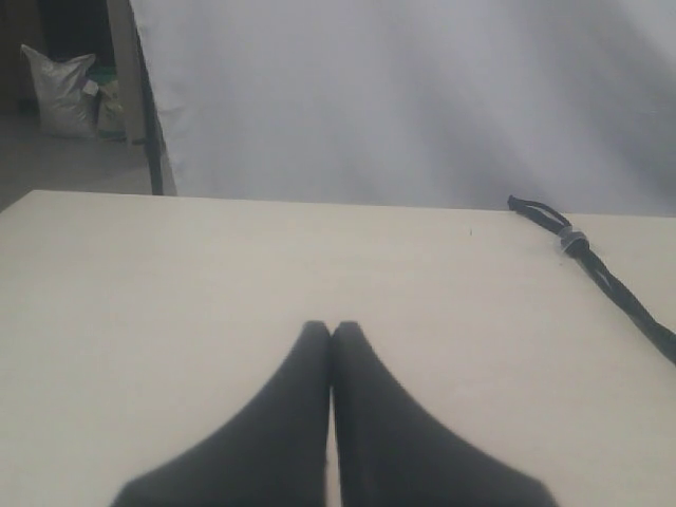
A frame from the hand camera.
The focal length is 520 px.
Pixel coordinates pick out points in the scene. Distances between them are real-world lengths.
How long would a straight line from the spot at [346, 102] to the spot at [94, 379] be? 0.619 meters
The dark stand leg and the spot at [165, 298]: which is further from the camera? the dark stand leg
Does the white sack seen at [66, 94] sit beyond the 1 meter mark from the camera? yes
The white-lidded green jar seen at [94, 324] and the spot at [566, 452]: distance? white-lidded green jar not visible
